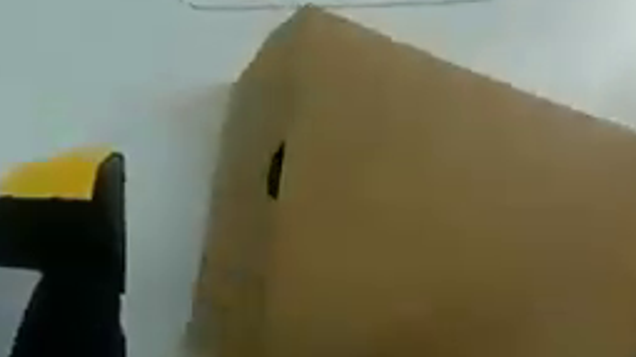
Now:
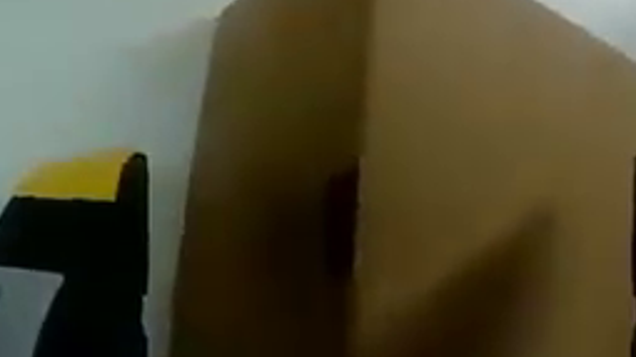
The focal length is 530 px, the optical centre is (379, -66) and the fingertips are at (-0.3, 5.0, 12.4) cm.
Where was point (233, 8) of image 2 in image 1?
[242, 77]
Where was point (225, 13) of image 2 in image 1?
[239, 80]
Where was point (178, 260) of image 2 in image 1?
[200, 260]
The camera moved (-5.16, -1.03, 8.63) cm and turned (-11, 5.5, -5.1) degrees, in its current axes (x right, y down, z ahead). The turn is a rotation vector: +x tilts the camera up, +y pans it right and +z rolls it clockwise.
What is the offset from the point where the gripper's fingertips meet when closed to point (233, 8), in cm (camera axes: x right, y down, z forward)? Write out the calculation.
Match in image 1: (242, 77)
Lens distortion: too large to triangulate
Estimated depth ~ 18.5 cm
Right of the camera ~ -5.3 cm
Down from the camera ~ 2.7 cm
Offset = (right, down, depth) - fingertips = (-5.3, 2.7, 18.5) - (-0.3, 5.0, 12.4) = (-5.0, -2.3, 6.1) cm
Between the fingers? no
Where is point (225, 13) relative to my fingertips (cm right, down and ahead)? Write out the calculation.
Match in image 1: (239, 80)
Lens distortion: too large to triangulate
Estimated depth ~ 18.9 cm
Right of the camera ~ -5.7 cm
Down from the camera ~ 2.9 cm
Offset = (right, down, depth) - fingertips = (-5.7, 2.9, 18.9) - (-0.3, 5.0, 12.4) = (-5.4, -2.1, 6.5) cm
Between the fingers? no
